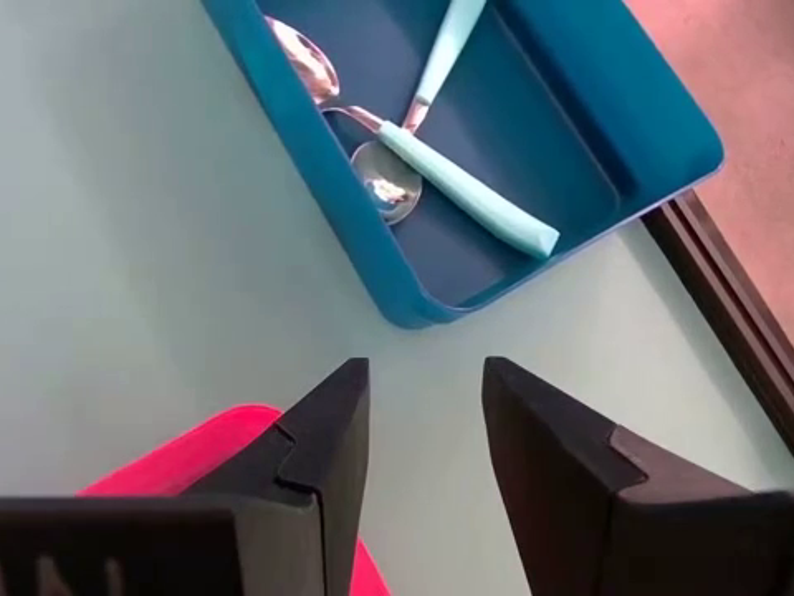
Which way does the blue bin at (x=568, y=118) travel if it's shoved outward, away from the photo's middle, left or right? right
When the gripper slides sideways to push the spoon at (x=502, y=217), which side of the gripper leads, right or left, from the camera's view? right
